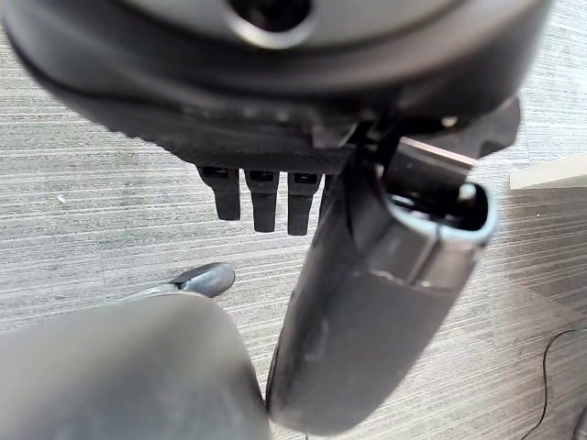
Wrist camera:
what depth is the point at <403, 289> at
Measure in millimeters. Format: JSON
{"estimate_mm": 56}

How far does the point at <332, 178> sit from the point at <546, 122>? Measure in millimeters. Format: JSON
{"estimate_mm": 1171}

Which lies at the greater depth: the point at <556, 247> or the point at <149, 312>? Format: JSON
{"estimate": "point at <556, 247>"}

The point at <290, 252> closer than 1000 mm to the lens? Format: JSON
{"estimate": true}

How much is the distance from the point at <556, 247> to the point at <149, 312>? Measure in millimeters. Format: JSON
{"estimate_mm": 1174}

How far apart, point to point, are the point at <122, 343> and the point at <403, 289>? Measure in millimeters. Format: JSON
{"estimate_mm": 110}

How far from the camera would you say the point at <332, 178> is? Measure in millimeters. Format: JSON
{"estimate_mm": 115}

